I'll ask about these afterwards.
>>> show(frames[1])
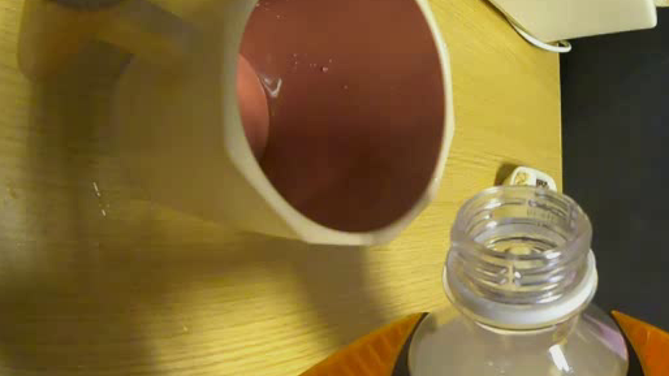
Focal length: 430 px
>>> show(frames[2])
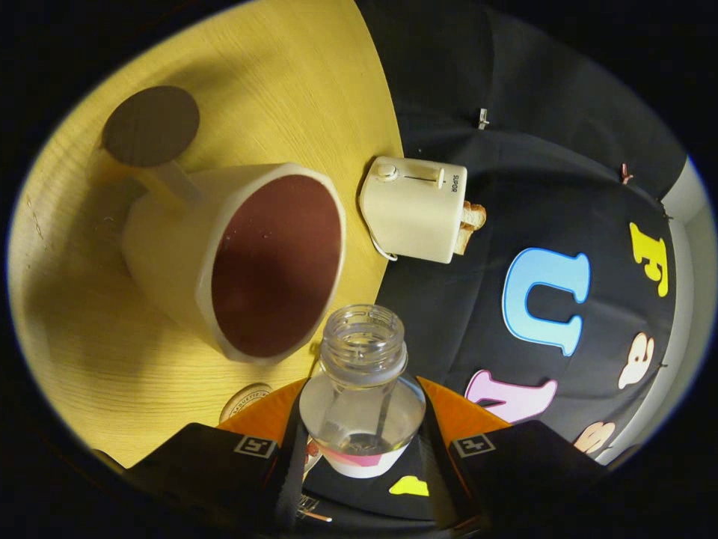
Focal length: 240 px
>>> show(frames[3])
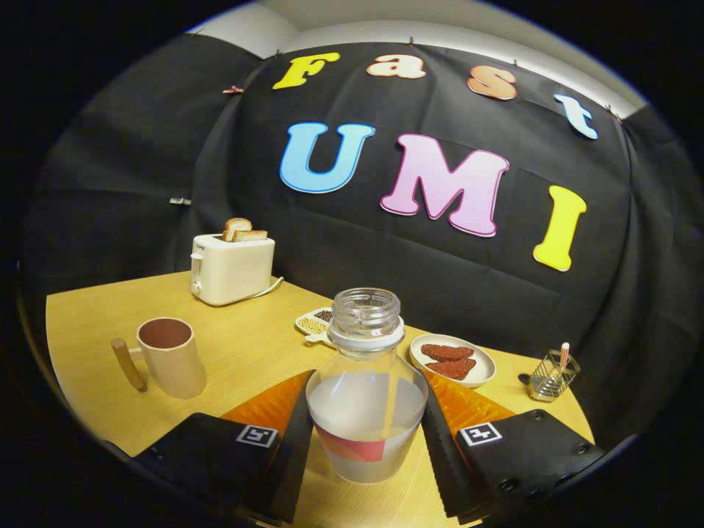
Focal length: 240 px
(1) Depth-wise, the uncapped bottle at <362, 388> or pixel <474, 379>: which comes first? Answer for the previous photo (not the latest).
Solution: Of the uncapped bottle at <362, 388> and pixel <474, 379>, the lower depth value goes to the uncapped bottle at <362, 388>.
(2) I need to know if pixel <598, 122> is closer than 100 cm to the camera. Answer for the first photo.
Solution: yes
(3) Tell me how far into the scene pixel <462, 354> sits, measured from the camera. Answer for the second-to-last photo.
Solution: From where the picture was taken, pixel <462, 354> is about 51.8 cm away.
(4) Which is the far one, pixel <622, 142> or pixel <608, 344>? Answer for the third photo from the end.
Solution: Between pixel <622, 142> and pixel <608, 344>, the greater distance from the camera belongs to pixel <622, 142>.
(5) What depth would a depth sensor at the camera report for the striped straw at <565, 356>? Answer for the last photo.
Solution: The camera is separated from the striped straw at <565, 356> by 26.0 cm.
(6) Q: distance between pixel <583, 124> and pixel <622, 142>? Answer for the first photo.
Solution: The straight-line distance between pixel <583, 124> and pixel <622, 142> is 6.6 cm.
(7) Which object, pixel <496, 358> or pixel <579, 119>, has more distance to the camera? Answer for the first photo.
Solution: When pixel <496, 358> and pixel <579, 119> are compared by camera distance, the farther is pixel <579, 119>.
